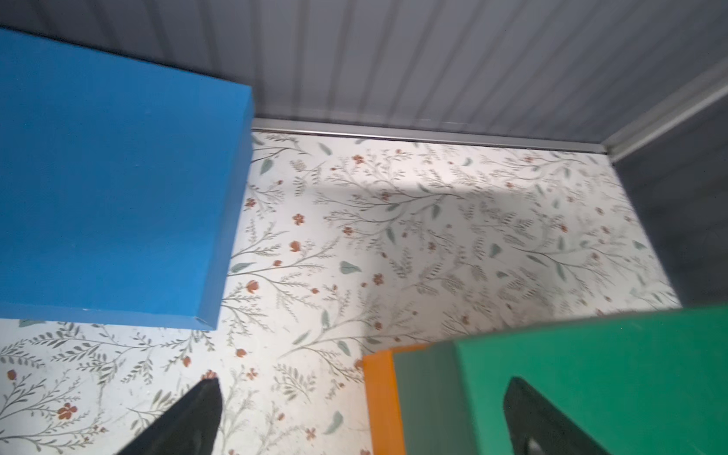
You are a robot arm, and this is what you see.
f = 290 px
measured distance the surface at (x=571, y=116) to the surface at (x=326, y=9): 55.1 centimeters
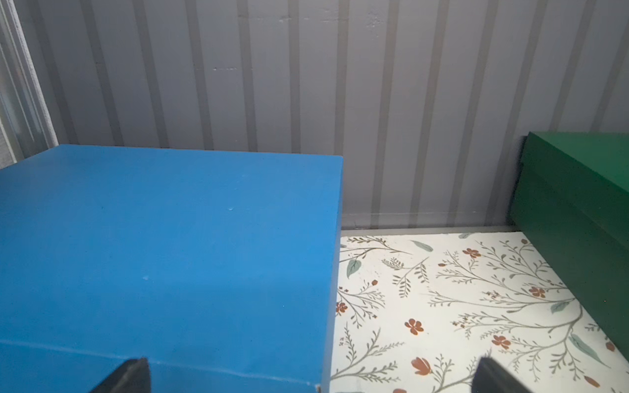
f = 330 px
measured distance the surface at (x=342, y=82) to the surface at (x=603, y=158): 28.8 centimeters
